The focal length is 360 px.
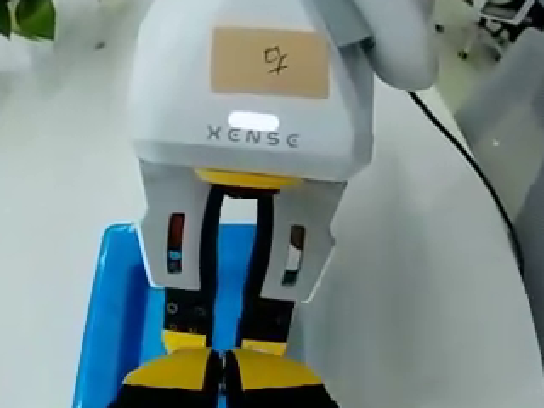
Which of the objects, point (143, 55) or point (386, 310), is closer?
point (143, 55)

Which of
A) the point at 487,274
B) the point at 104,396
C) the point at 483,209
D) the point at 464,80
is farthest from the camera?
the point at 464,80

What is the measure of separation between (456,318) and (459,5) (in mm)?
3032

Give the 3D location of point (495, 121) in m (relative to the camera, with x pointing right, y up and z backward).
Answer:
(0.277, 0.094, -0.369)

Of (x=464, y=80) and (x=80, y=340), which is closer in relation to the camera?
(x=80, y=340)

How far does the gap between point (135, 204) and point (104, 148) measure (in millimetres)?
89

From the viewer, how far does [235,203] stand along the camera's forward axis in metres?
0.32

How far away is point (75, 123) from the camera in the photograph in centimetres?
37.4

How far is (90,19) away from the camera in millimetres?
535

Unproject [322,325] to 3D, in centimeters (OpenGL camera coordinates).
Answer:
(4.0, -9.2, -26.1)

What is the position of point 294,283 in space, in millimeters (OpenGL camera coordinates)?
(11, -35, -156)

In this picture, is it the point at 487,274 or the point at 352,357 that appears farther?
the point at 487,274

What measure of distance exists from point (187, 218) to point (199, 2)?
9.2 centimetres

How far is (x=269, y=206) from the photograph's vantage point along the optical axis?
6.09 inches

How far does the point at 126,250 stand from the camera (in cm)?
25.0

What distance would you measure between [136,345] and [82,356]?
57 mm

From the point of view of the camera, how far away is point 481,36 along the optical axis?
1859 millimetres

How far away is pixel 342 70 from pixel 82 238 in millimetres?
288

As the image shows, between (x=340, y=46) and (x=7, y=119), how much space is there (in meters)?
0.48

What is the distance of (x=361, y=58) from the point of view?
9.5cm

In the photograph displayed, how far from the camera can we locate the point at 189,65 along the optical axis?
7.5cm

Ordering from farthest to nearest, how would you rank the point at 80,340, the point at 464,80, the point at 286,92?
the point at 464,80, the point at 80,340, the point at 286,92

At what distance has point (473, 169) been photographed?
0.36 meters
